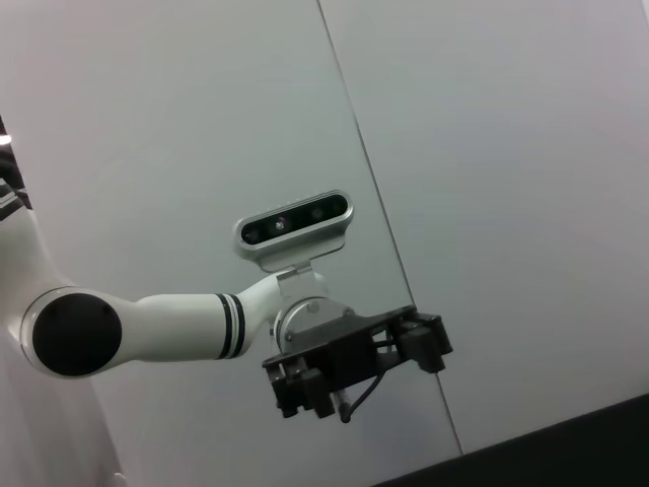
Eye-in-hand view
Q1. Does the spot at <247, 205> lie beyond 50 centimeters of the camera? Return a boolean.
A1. True

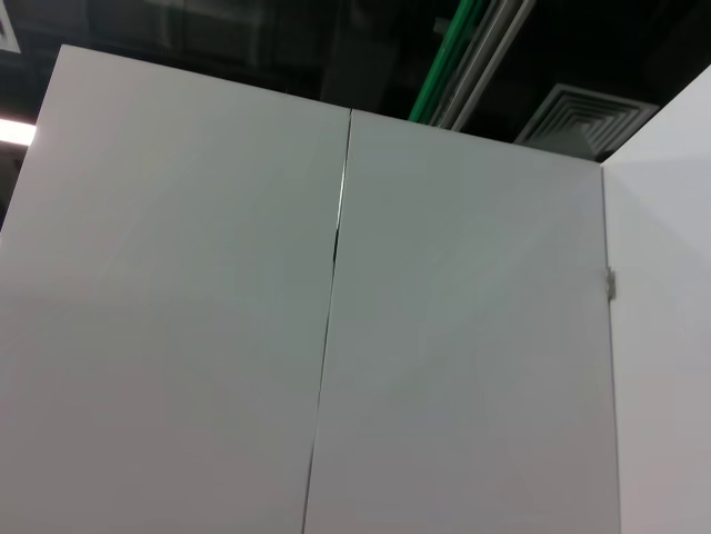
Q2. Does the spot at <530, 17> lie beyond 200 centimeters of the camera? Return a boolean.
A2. True

